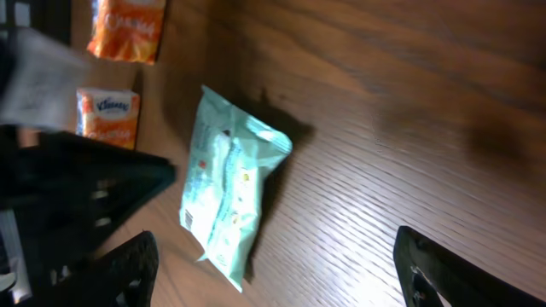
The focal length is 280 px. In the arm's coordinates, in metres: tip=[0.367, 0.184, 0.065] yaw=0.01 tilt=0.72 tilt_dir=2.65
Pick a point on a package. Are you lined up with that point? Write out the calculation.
Package: at (128, 20)
Going straight down, the gripper lands at: (353, 203)
Offset right in the image ≈ -0.182 m
Offset up in the image ≈ 0.129 m
Image right, in the arm's axes = (cos(yaw), sin(yaw)) = (cos(0.01), sin(0.01)) = (1.000, 0.010)
Image up, in the arm's axes = (-sin(yaw), cos(yaw)) = (-0.010, 1.000)
Move = offset right × image right + offset up × image up = -0.182 × (1.000, 0.010) + 0.129 × (-0.010, 1.000) = (-0.183, 0.127) m
Goal = tip + move = (0.367, 0.184) + (-0.183, 0.127) = (0.184, 0.311) m
Length of the move = √((-0.183)² + 0.127²) = 0.223 m
Lined up (within 0.02 m)? 0.223 ≥ 0.02, so no
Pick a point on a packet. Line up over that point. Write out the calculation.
Packet: at (108, 107)
Going straight down, the gripper lands at: (353, 203)
Offset right in the image ≈ -0.230 m
Offset up in the image ≈ 0.058 m
Image right, in the arm's axes = (cos(yaw), sin(yaw)) = (cos(0.01), sin(0.01)) = (1.000, 0.010)
Image up, in the arm's axes = (-sin(yaw), cos(yaw)) = (-0.010, 1.000)
Move = offset right × image right + offset up × image up = -0.230 × (1.000, 0.010) + 0.058 × (-0.010, 1.000) = (-0.231, 0.056) m
Goal = tip + move = (0.367, 0.184) + (-0.231, 0.056) = (0.136, 0.240) m
Length of the move = √((-0.231)² + 0.056²) = 0.238 m
Lined up already (within 0.02 m)? 0.238 ≥ 0.02, so no
